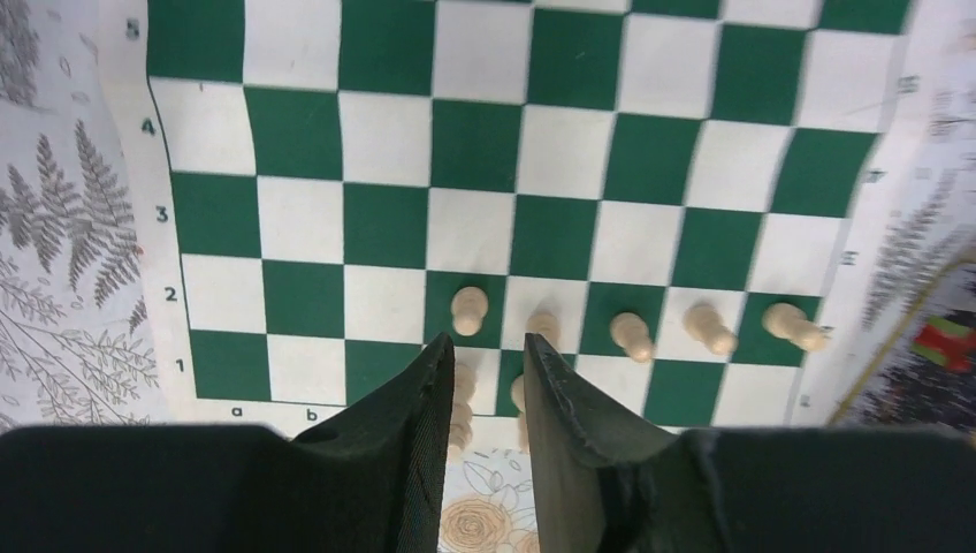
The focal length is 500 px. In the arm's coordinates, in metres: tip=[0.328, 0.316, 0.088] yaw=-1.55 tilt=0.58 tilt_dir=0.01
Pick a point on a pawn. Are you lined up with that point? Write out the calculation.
Pawn: pixel (469, 304)
Spot straight below the gripper: (491, 270)
Offset right in the image ~ -0.010 m
Offset up in the image ~ -0.013 m
Image right, in the arm's axes = (cos(yaw), sin(yaw)) = (cos(-1.55), sin(-1.55)) = (0.021, -1.000)
Image up, in the arm's axes = (-sin(yaw), cos(yaw)) = (1.000, 0.021)
Move = offset right * image right + offset up * image up = -0.010 * (0.021, -1.000) + (-0.013) * (1.000, 0.021) = (-0.013, 0.010) m
Target = tip + move = (0.328, 0.316) + (-0.013, 0.010) = (0.315, 0.326) m
Distance to move = sqrt((-0.013)**2 + 0.010**2) = 0.016 m
Lined up (within 0.02 m)? 0.016 < 0.02, so yes
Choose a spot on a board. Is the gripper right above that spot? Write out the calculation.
Board: pixel (597, 158)
Spot straight below the gripper: (491, 270)
Offset right in the image ~ 0.045 m
Offset up in the image ~ 0.049 m
Image right, in the arm's axes = (cos(yaw), sin(yaw)) = (cos(-1.55), sin(-1.55)) = (0.021, -1.000)
Image up, in the arm's axes = (-sin(yaw), cos(yaw)) = (1.000, 0.021)
Move = offset right * image right + offset up * image up = 0.045 * (0.021, -1.000) + 0.049 * (1.000, 0.021) = (0.050, -0.044) m
Target = tip + move = (0.328, 0.316) + (0.050, -0.044) = (0.378, 0.272) m
Distance to move = sqrt(0.050**2 + (-0.044)**2) = 0.067 m
Lined up (within 0.02 m)? 0.067 >= 0.02, so no
